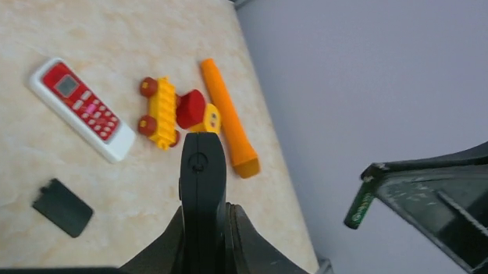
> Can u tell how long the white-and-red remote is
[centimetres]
13
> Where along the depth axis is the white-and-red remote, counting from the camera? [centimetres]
36
